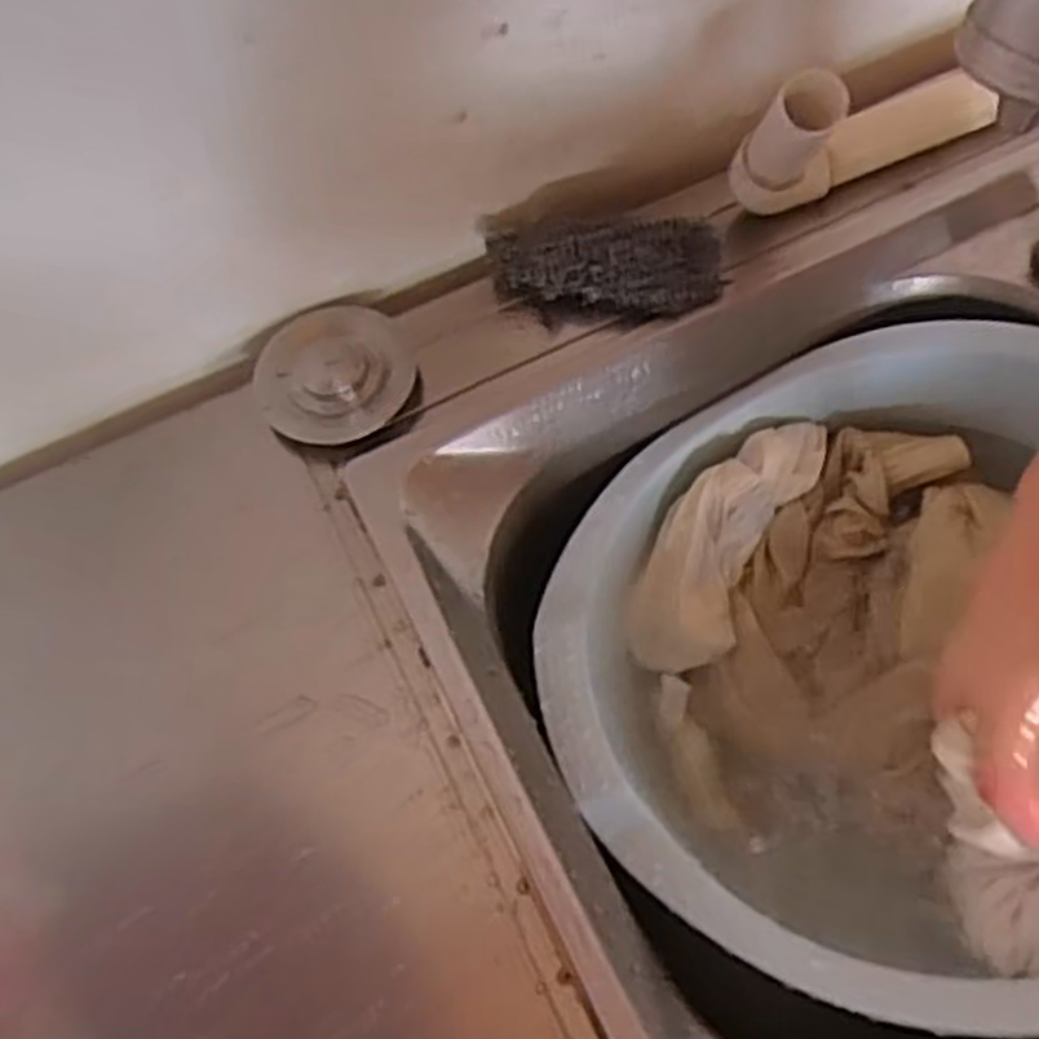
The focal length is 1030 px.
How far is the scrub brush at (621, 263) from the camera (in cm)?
55.4
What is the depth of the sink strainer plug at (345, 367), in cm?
54.9
